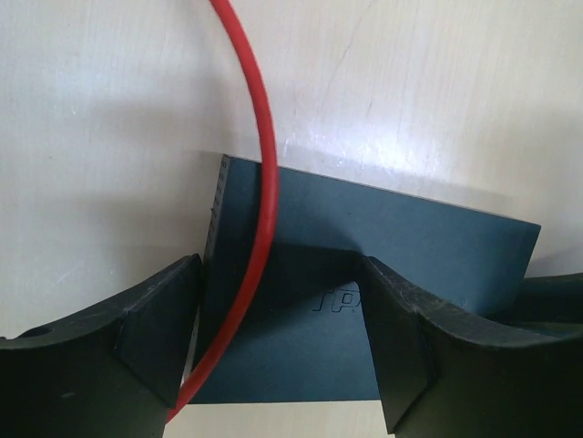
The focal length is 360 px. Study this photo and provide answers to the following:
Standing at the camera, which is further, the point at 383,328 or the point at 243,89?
the point at 243,89

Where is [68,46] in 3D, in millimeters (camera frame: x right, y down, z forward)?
(-76, -60, 119)

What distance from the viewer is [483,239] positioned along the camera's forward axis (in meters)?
0.165

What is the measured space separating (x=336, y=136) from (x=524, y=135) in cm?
11.0

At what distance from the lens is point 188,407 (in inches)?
6.50

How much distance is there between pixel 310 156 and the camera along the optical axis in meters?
0.154

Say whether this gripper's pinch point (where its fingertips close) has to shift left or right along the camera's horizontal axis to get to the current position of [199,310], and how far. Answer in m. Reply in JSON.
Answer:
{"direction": "left", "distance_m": 0.030}

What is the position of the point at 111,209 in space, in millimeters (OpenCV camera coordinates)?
(-69, -6, 135)

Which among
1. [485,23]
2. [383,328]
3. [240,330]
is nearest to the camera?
[383,328]

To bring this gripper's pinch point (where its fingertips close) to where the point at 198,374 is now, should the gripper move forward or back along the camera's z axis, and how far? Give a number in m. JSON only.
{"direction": "back", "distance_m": 0.022}

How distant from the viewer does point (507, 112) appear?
181 millimetres

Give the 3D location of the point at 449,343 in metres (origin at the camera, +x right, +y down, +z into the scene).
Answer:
(0.030, 0.023, 0.068)

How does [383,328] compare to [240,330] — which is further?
[240,330]

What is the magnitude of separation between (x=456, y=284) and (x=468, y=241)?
0.068ft

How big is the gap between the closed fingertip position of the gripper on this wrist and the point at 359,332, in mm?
46

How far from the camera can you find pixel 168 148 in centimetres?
13.6

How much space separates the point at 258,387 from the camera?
0.477 feet

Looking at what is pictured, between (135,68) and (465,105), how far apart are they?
0.148 meters

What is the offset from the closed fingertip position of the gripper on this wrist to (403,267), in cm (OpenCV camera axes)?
(5.3, 0.3, 0.4)

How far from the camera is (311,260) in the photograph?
5.44 inches

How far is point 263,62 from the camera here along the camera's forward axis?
139 mm

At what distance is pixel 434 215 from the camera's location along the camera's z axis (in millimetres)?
153

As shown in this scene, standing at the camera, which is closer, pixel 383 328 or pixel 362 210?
pixel 383 328

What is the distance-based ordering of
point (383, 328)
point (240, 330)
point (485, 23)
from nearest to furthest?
point (383, 328), point (240, 330), point (485, 23)

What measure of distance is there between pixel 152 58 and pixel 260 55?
1.56 inches

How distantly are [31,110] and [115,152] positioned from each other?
0.093ft

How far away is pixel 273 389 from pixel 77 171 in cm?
11.4
